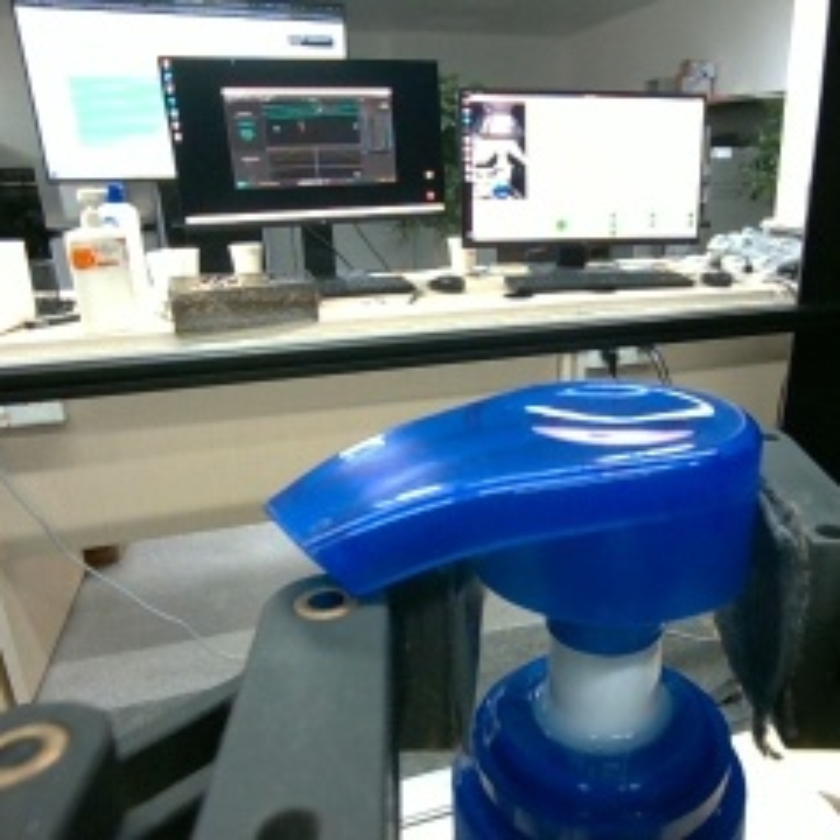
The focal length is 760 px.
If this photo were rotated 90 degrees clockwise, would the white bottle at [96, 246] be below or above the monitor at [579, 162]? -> Above.
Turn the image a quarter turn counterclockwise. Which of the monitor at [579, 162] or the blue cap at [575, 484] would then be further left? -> The monitor.
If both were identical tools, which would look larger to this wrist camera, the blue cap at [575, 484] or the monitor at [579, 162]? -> The blue cap.
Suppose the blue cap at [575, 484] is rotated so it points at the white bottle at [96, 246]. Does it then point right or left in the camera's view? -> Left.
